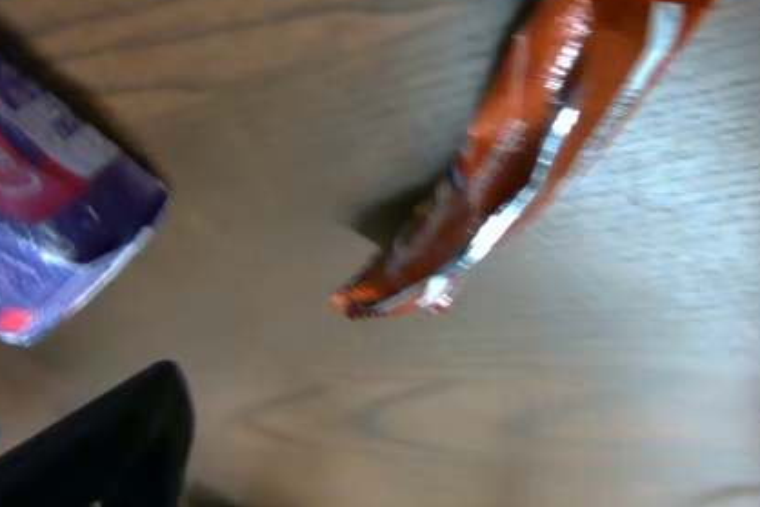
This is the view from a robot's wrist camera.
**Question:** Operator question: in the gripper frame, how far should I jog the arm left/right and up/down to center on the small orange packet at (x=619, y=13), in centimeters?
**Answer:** Aligning the claw with the small orange packet at (x=619, y=13) in the tool frame takes 3.6 cm to the right and 5.0 cm up.

